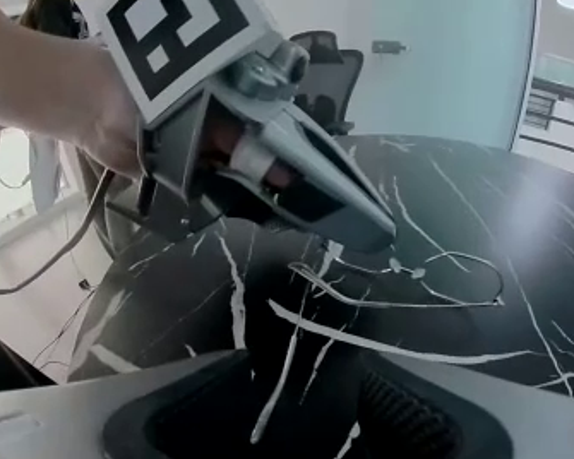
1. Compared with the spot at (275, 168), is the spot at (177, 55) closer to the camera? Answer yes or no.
Yes
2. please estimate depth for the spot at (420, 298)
17.1 centimetres
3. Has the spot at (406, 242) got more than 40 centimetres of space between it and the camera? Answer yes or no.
No
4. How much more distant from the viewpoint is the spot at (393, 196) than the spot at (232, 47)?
22.1 centimetres
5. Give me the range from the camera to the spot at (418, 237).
23.1 centimetres
